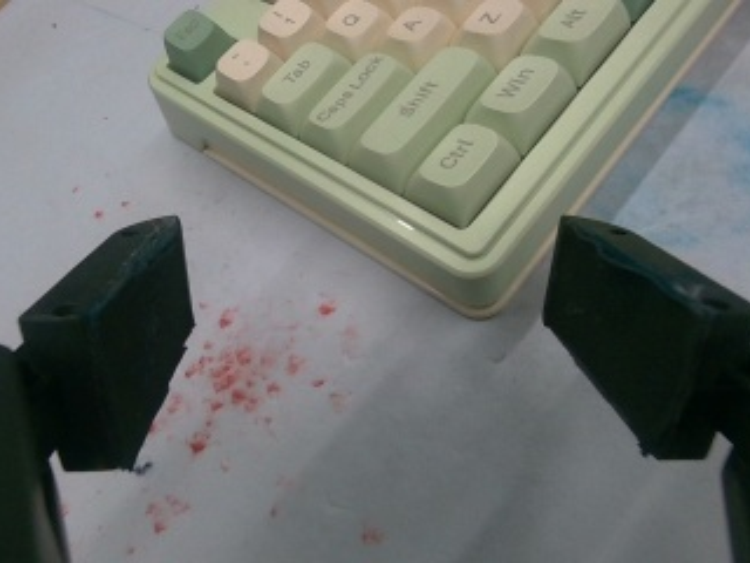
(1) How wide do my fingers need to spread to hold the Ctrl key near (465, 170)? No need to be exact.
Solution: 22 mm
